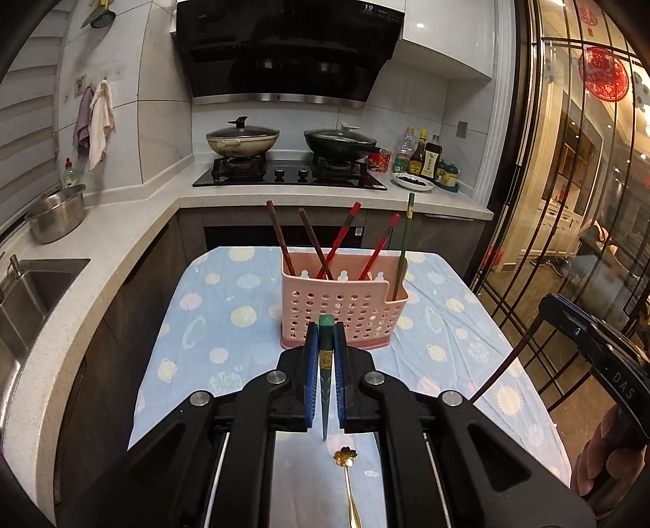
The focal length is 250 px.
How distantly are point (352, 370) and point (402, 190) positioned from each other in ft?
3.39

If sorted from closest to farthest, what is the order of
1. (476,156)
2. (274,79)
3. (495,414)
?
(495,414) < (274,79) < (476,156)

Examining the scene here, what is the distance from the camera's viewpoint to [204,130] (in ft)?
3.58

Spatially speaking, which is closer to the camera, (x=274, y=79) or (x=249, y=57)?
(x=249, y=57)

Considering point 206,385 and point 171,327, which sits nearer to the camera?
point 206,385

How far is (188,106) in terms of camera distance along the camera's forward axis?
944mm

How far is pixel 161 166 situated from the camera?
31.51 inches

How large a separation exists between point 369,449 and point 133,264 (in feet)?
1.94

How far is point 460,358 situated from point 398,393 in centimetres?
41.5

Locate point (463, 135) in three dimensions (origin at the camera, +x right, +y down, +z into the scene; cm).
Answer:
(75.9, -71.0, 109.3)

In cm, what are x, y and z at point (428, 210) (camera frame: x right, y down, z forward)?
(40.7, -21.1, 91.7)

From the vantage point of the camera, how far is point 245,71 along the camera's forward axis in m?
0.86

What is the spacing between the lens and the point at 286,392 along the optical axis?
7.2 cm

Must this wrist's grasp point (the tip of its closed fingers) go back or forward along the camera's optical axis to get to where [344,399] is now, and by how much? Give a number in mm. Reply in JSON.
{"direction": "back", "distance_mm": 60}

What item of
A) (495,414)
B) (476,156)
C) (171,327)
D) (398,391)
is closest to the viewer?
(398,391)

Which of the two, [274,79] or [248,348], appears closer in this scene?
[248,348]

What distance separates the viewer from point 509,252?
1.94 metres

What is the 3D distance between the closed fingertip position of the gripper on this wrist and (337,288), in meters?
0.18

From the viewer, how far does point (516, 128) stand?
0.78 metres

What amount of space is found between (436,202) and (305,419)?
102.3 cm

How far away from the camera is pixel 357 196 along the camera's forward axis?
85.7cm

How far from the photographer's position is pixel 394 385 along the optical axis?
7.1 cm

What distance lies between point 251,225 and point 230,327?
525 mm

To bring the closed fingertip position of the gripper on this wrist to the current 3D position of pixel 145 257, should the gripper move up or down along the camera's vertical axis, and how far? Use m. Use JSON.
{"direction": "up", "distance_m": 0.052}

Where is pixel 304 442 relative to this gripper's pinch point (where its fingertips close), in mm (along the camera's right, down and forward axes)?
(-27, 189, 125)

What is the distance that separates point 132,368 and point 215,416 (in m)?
0.59

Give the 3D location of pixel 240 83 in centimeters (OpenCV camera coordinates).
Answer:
(-40.5, -86.2, 91.6)
